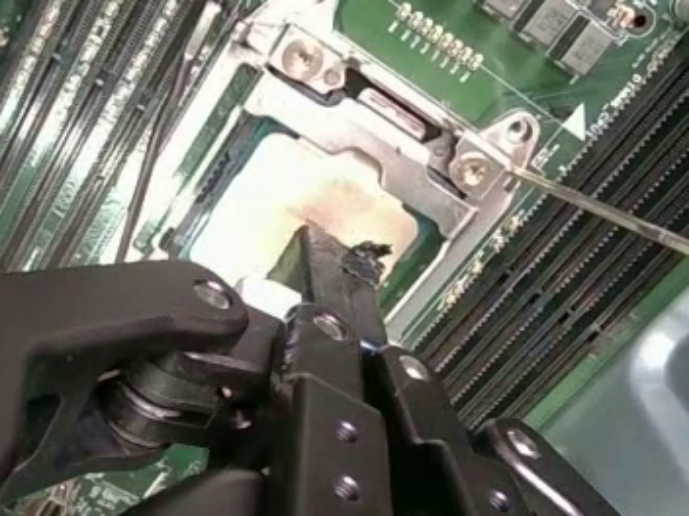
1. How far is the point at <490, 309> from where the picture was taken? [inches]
It's 8.0 inches away.
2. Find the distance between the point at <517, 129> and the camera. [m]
Approximately 0.184 meters.
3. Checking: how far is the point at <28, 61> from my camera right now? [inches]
The depth is 6.4 inches.
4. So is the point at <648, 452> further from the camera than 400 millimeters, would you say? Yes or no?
No.
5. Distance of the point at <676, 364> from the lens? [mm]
Estimated at 202 millimeters.
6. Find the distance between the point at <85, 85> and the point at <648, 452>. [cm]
Roughly 15.6 centimeters in a straight line.
